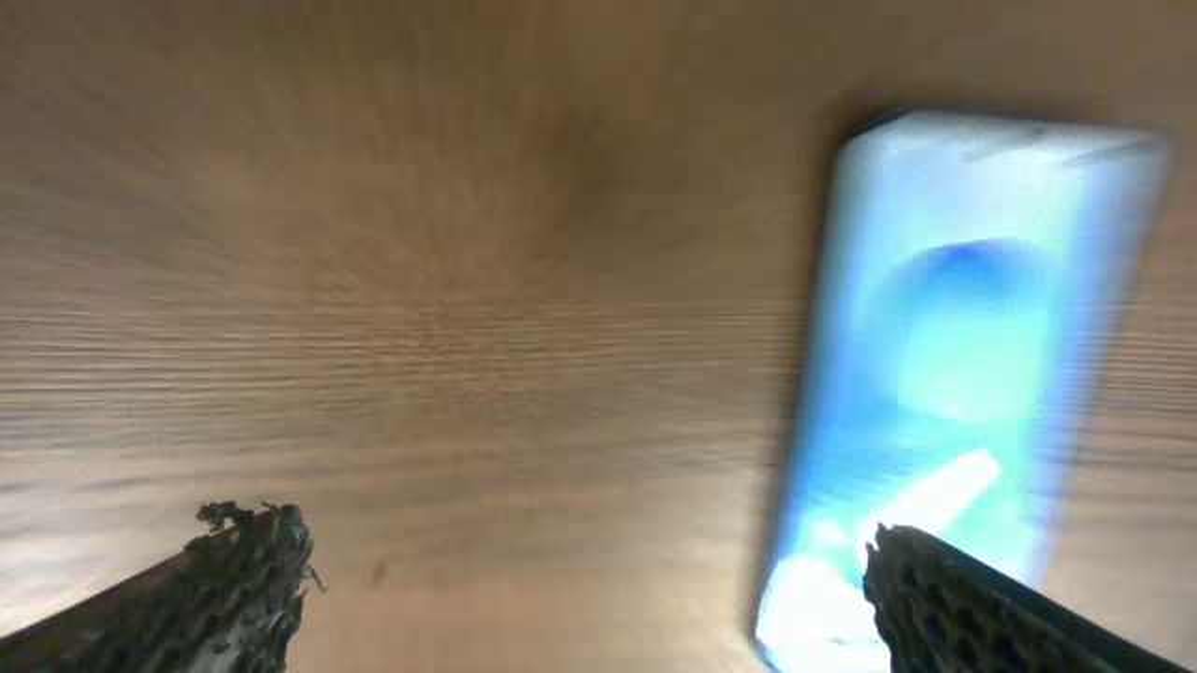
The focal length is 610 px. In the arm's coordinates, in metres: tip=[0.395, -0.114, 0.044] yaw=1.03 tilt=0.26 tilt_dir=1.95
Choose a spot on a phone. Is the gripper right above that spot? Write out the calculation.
Phone: pixel (992, 208)
Spot straight below the gripper: (558, 413)
Gap right in the picture ≈ 0.110 m
Gap up in the picture ≈ 0.051 m
Picture right, in the arm's axes = (cos(yaw), sin(yaw)) = (cos(1.03), sin(1.03)) = (0.515, 0.857)
Picture up, in the arm's axes = (-sin(yaw), cos(yaw)) = (-0.857, 0.515)
Move = gap right * picture right + gap up * picture up = 0.110 * (0.515, 0.857) + 0.051 * (-0.857, 0.515) = (0.013, 0.121) m
Target = tip + move = (0.395, -0.114) + (0.013, 0.121) = (0.408, 0.007) m
Length of the move = sqrt(0.013^2 + 0.121^2) = 0.122 m
Lined up (within 0.02 m)? 0.122 >= 0.02, so no
